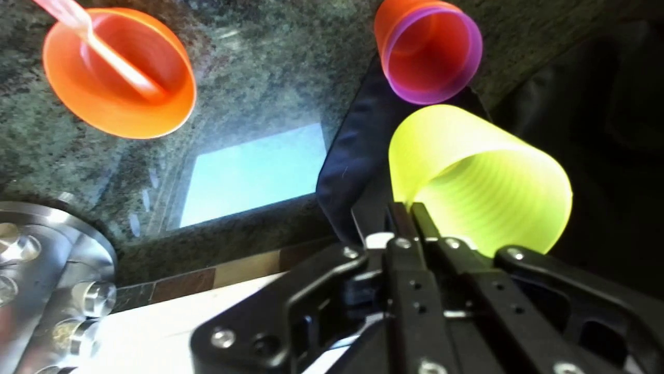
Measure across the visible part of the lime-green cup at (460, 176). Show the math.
Real size ≈ 9.7 cm
Edge pixels: (391, 139), (562, 231)
Apparent size = √((562 − 391)² + (231 − 139)²) = 194 px
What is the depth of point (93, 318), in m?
0.483
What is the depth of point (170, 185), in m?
0.476
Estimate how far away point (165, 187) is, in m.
0.478
